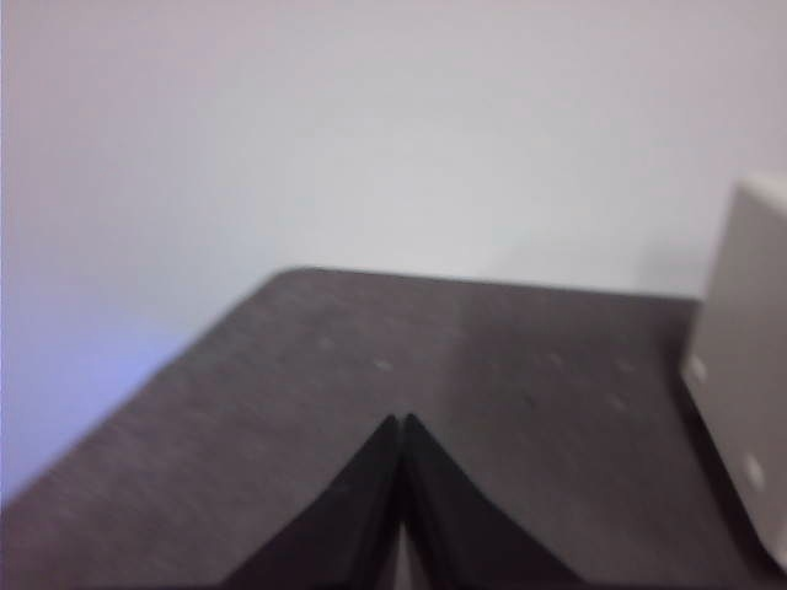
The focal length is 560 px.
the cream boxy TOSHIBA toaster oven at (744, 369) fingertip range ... 328 millimeters
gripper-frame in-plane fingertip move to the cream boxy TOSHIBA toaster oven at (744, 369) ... 221 millimeters to the right and 102 millimeters down
